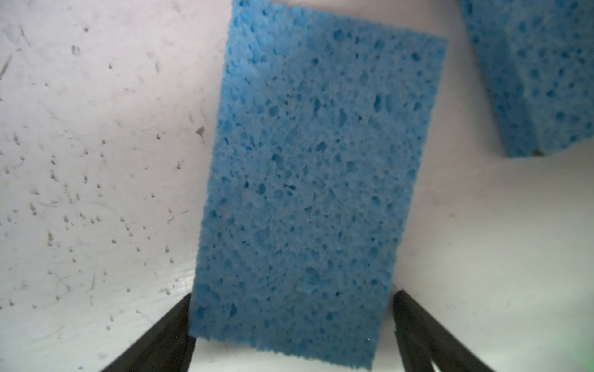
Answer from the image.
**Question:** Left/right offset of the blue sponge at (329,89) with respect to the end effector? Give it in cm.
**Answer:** 1.3 to the right

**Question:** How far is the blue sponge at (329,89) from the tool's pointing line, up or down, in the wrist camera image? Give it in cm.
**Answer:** 8.2 up

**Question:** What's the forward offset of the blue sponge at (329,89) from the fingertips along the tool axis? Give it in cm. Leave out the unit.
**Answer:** 1.7

